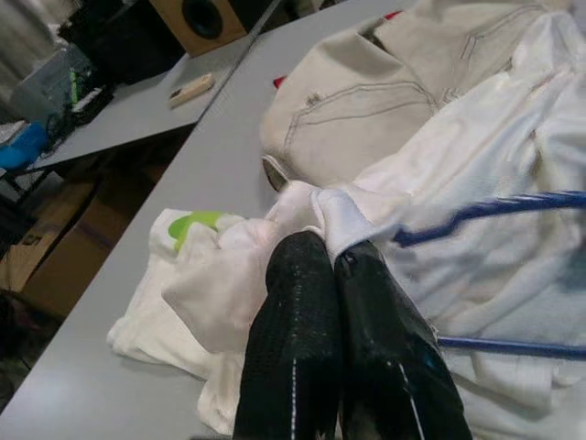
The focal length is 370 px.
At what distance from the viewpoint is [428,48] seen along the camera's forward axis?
35.9 cm

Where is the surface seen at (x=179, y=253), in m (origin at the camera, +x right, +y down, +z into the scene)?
(-0.148, 0.037, 0.464)

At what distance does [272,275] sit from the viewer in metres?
0.076

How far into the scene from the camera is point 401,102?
0.327m

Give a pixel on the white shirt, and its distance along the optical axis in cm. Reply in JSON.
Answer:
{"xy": [302, 210], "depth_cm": 10.0}

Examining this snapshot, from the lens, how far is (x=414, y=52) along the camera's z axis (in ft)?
1.181

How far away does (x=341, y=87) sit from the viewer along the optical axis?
0.369m

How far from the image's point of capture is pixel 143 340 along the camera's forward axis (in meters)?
0.395

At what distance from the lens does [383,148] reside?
31.8 cm

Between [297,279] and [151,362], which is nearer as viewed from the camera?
[297,279]

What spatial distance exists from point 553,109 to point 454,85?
0.139 metres

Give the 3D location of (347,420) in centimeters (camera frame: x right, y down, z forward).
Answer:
(0.9, 3.4, 6.4)

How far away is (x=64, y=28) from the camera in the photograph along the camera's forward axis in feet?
3.575

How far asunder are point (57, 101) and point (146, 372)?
1135mm

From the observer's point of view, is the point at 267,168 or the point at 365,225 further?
the point at 267,168

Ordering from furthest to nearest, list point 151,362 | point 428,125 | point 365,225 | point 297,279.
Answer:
1. point 151,362
2. point 428,125
3. point 365,225
4. point 297,279

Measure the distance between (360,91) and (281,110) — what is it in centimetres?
9.1

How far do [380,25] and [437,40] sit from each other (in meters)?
0.071
